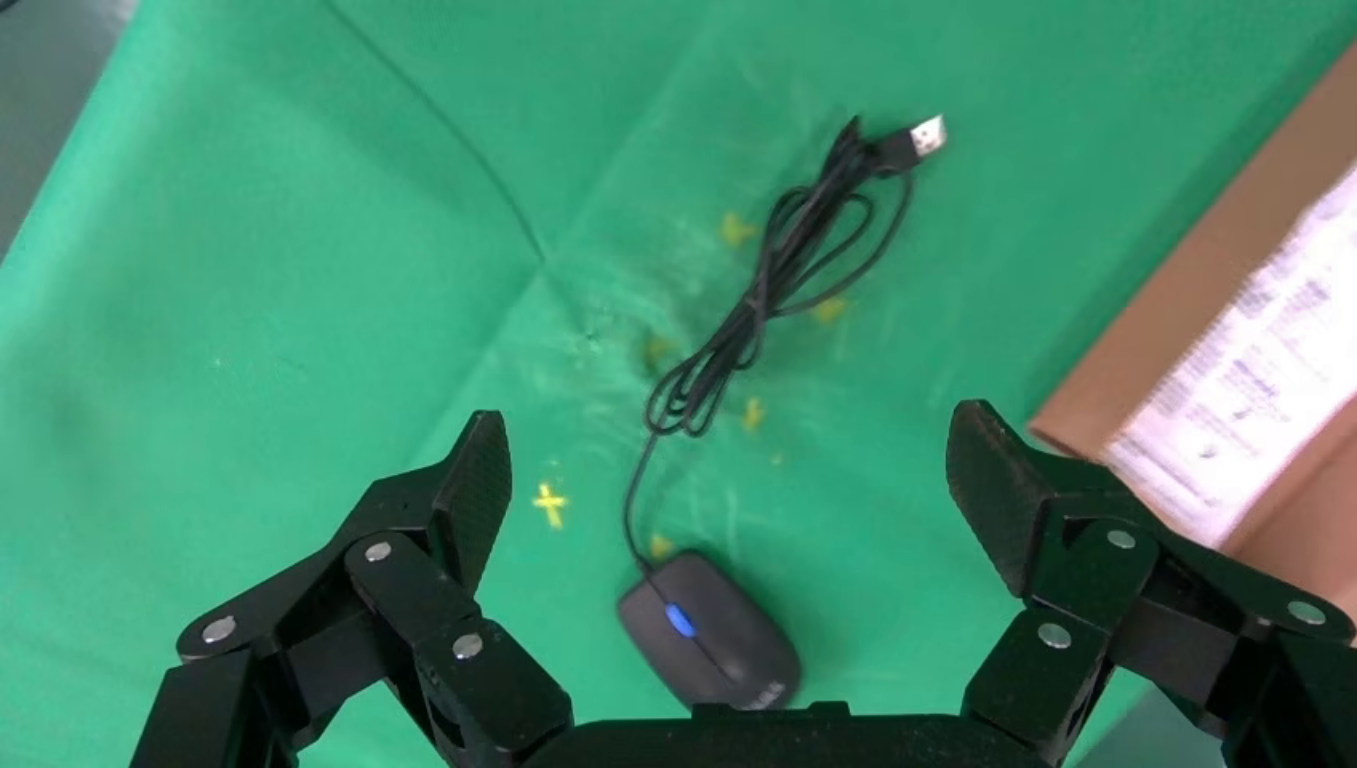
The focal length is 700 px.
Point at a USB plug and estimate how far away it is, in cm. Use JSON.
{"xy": [924, 135], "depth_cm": 29.6}
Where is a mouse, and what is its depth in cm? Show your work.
Position in the image: (709, 629)
Edge pixels: (663, 679), (748, 594)
Span in the image = √((748 − 663)² + (679 − 594)²) = 120 px
Actual span ≈ 6.2 cm
Distance = focal length × actual span ÷ span in the image = 700 × 6.2 ÷ 120 = 36.2 cm
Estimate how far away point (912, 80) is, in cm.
29.3
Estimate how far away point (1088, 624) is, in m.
0.083
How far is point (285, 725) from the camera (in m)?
0.089
